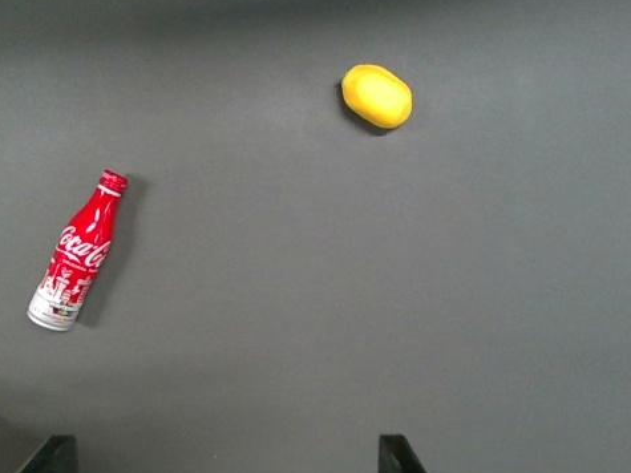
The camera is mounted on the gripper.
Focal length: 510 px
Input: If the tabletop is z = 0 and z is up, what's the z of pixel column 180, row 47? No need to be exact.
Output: 0 centimetres
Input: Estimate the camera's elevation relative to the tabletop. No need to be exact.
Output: 60 centimetres
